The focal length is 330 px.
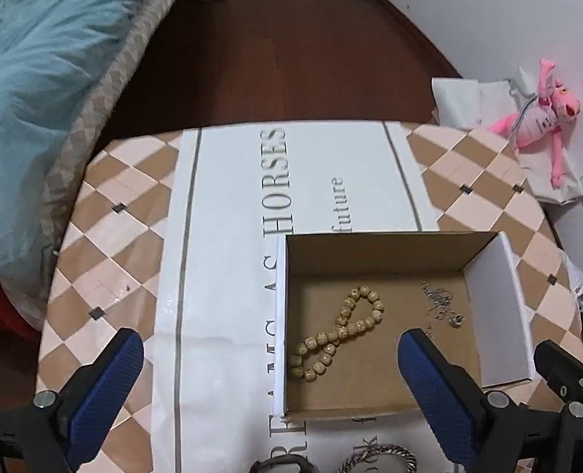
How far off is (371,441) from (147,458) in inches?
7.02

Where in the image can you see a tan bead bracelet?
(338, 332)

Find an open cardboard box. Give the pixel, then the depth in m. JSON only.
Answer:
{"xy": [499, 302], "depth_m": 0.216}

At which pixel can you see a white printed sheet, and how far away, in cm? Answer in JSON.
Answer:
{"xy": [235, 196], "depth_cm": 32.1}

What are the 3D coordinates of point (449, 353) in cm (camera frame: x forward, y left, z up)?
(24.2, -13.7, -9.9)

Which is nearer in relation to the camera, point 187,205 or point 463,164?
point 187,205

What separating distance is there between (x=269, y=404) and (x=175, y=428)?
7.9 cm

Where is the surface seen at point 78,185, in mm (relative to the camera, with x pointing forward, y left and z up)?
(413, 323, 79)

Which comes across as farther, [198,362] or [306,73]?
[306,73]

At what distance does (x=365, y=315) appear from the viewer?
10.24 inches

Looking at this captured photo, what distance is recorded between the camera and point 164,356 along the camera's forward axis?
242 millimetres

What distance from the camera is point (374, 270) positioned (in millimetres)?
271

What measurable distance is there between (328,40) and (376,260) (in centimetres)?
142.6

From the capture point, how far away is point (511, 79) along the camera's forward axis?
75.2cm

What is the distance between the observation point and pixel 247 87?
1.124 meters

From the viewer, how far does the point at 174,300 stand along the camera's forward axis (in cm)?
26.7

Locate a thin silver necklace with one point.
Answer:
(441,302)

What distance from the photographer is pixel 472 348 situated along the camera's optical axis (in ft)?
0.796

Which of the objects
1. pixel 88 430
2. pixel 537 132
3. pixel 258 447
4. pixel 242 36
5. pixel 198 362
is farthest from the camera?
pixel 242 36

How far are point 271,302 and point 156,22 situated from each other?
0.818 meters

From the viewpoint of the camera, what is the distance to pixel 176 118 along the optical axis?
1.045m
